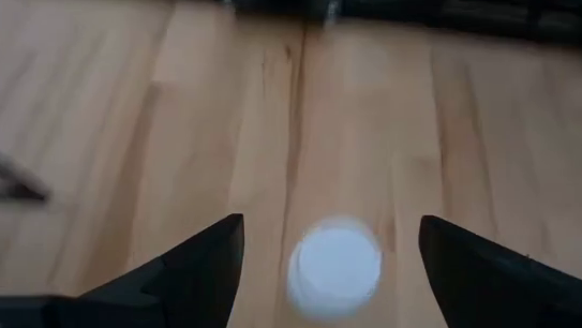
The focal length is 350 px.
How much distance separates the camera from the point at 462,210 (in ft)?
0.964

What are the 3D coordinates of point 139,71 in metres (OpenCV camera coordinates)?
(-0.146, -0.090, 0.343)

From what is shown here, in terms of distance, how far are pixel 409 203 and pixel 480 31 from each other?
0.794ft

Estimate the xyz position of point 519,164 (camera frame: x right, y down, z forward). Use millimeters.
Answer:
(217, 0, 318)

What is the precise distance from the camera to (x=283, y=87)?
1.129 feet

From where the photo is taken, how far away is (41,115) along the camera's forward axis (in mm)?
315

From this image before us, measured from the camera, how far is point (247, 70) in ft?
1.153

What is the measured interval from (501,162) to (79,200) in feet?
1.215

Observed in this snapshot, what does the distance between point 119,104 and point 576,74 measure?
48.4cm

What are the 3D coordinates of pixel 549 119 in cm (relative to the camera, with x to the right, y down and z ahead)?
(26.7, -4.6, 34.5)

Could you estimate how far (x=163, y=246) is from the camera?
0.268 metres

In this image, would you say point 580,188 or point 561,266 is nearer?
point 561,266

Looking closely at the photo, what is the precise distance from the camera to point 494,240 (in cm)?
28.3

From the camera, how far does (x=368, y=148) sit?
0.317 m

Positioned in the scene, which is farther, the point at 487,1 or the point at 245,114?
the point at 487,1

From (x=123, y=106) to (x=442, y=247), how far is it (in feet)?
1.024

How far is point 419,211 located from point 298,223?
105 mm

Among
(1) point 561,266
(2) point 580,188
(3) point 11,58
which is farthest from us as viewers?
(3) point 11,58

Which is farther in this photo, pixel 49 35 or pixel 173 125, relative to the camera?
pixel 49 35

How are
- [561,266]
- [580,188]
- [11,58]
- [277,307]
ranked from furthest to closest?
[11,58] > [580,188] > [561,266] > [277,307]

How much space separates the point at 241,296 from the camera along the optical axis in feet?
0.833

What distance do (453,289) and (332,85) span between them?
0.286m

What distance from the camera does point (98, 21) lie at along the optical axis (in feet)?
1.214
